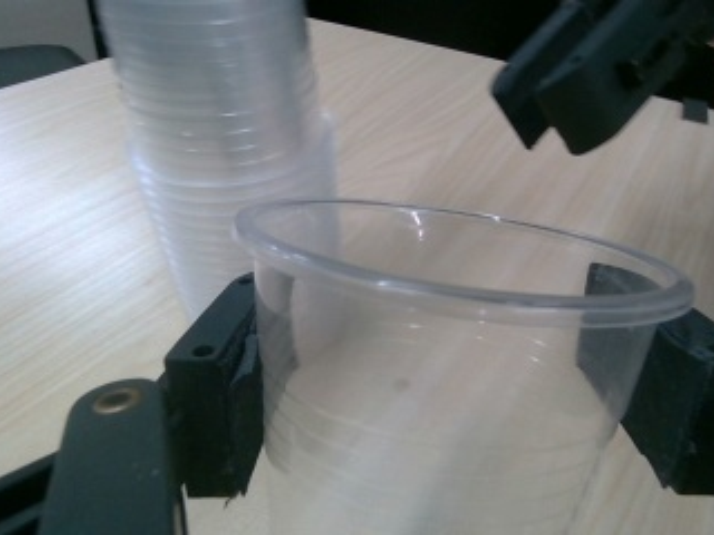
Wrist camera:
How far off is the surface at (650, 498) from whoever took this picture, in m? 0.165 m.
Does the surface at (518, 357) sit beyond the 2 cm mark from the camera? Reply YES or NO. YES.
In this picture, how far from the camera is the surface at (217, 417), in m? 0.069 m.
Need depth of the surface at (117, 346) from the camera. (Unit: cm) 22.2 cm.
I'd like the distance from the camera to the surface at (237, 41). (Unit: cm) 13.5 cm.
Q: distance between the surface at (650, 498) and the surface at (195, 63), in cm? 20.5 cm.
